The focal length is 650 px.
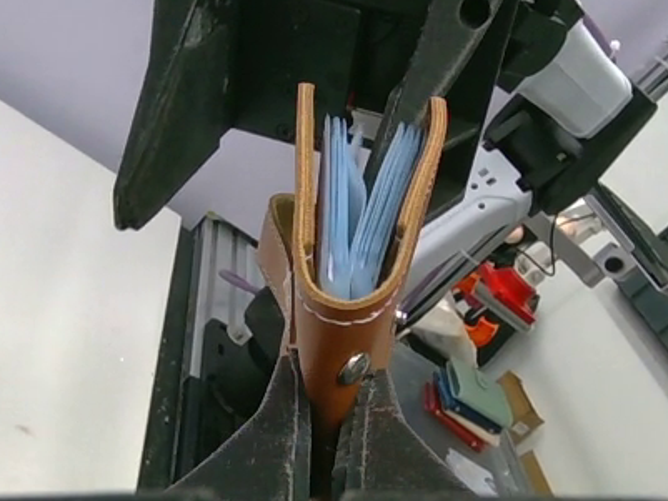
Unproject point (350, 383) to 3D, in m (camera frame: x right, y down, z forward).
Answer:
(0.003, 0.023, 0.113)

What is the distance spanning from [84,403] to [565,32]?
41.2cm

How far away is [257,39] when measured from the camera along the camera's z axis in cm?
22.0

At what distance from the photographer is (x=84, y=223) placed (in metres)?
0.656

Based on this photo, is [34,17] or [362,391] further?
[34,17]

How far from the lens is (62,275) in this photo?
58.0 centimetres

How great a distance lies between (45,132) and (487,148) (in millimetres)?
470

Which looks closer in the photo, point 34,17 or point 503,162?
point 503,162

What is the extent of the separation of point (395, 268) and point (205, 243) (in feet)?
2.292

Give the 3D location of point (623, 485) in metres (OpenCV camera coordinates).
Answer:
(1.023, 0.827, 2.179)

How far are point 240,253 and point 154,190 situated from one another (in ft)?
2.153

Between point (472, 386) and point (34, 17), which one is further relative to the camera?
point (472, 386)

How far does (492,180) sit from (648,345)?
2.156 m

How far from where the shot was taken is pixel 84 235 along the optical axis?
64.2cm

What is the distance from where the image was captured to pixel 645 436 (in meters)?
2.218

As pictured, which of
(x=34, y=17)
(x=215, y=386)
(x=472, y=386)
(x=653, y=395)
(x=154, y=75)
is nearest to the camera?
(x=154, y=75)

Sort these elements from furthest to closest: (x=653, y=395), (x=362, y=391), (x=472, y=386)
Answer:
(x=653, y=395), (x=472, y=386), (x=362, y=391)

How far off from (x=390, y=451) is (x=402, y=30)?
6.09 inches

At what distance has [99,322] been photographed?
56.9 cm

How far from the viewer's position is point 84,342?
21.21 inches

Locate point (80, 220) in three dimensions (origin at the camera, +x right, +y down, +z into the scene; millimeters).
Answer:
(-247, -28, 656)

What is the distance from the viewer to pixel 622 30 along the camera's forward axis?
2.535 feet

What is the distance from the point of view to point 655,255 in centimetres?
72.0
